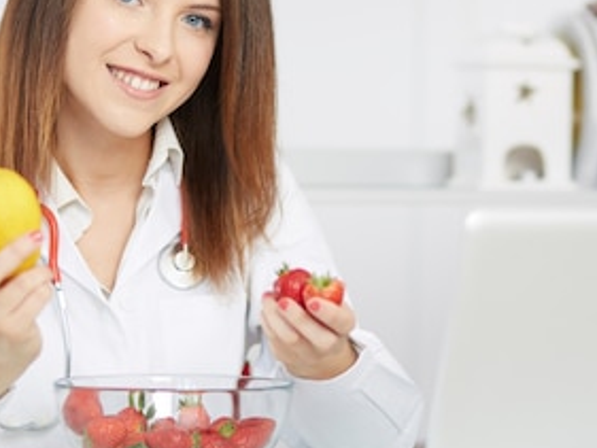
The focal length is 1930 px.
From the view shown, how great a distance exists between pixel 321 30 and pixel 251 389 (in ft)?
8.59

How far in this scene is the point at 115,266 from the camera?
212 centimetres

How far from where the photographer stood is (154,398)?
149 cm

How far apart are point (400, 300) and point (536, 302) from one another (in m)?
2.73

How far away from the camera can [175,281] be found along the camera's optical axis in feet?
6.93

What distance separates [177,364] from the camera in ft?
6.90

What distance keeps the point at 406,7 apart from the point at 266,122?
6.54 feet

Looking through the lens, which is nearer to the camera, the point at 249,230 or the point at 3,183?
the point at 3,183

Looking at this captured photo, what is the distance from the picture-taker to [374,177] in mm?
2814

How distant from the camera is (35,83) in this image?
2.06 meters

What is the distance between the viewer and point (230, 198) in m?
2.15

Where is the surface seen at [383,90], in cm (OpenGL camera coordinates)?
(18, 29, -411)

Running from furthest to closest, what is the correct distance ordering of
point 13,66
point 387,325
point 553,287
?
point 387,325
point 13,66
point 553,287

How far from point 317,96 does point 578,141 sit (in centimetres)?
139

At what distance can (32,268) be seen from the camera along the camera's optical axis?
1455mm

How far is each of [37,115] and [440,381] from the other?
33.1 inches

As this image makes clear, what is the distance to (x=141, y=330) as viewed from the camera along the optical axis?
81.9 inches

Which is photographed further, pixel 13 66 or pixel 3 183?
pixel 13 66

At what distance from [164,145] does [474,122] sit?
724 millimetres

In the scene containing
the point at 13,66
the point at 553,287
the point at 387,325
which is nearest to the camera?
the point at 553,287

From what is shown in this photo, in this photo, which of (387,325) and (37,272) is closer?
(37,272)

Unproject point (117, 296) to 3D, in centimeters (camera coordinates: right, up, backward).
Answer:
(-19, -8, -207)

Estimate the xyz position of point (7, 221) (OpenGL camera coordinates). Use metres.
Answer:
(-0.21, 0.00, -1.40)
